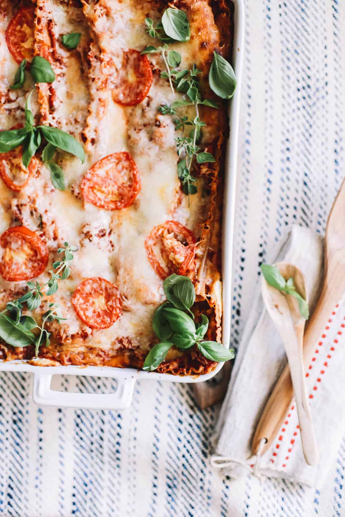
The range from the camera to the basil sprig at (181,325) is 67 cm.
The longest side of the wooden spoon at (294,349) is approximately 21 cm.
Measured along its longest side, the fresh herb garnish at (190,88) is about 17 cm.
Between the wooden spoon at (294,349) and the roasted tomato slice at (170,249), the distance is 18 cm.
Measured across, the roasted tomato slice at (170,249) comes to 5 cm.
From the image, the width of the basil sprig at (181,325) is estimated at 7 cm.
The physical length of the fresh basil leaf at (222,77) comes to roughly 4 cm.
